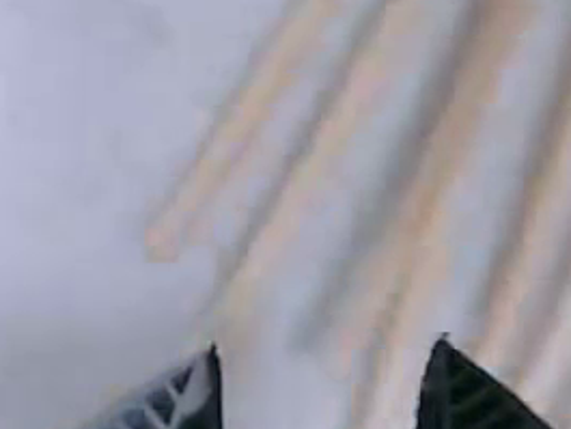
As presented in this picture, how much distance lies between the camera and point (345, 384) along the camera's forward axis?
0.567ft

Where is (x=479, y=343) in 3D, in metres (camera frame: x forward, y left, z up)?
(0.168, -0.033, -0.022)

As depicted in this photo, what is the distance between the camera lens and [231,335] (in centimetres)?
17.5

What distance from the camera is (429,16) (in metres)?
0.161

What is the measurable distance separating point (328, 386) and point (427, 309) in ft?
0.075

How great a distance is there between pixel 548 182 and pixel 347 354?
46 millimetres

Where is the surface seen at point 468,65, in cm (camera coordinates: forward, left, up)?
(16.1, -3.0, 2.5)

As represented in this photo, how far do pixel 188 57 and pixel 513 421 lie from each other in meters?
0.088

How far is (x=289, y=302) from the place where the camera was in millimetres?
173

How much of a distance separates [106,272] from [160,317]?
13mm

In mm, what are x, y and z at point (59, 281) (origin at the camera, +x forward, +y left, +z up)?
(180, 42, -12)

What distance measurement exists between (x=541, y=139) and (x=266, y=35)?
0.049m

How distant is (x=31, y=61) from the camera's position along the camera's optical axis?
0.174 metres

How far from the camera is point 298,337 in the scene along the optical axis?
6.82 inches

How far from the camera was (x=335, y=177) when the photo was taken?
168mm

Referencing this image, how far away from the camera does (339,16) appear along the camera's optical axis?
163 millimetres

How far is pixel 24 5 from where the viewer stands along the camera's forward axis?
0.172 metres
